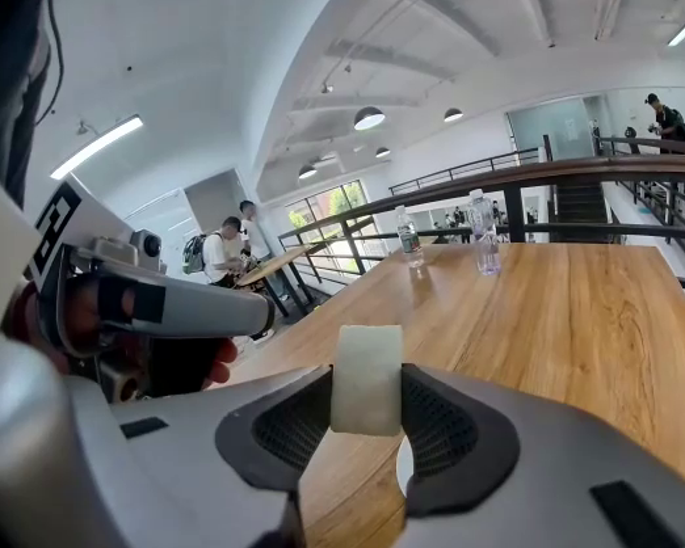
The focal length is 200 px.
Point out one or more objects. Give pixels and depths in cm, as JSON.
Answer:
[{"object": "food", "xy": [365, 378], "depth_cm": 9.8}]

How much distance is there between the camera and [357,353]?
0.338 feet

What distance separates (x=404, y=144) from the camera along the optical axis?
5.521 meters

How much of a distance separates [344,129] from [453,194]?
5.355 meters

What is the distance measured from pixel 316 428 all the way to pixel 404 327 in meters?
0.380

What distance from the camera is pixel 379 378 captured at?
0.097m

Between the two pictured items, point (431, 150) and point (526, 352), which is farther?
point (431, 150)

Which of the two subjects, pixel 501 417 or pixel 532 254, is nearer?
pixel 501 417

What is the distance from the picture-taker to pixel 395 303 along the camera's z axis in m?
0.537

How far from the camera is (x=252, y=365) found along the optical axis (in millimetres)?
554

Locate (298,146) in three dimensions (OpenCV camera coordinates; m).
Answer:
(-1.214, -3.308, 4.671)

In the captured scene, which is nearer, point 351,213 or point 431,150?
point 351,213

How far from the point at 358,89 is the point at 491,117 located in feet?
10.938

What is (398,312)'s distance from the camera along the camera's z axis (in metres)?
0.493

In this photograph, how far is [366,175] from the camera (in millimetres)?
6027

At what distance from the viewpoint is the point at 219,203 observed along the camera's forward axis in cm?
294.3

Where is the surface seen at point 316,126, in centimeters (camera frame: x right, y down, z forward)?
(-69.6, -350.2, 413.3)

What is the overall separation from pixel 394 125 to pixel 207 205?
18.314 ft
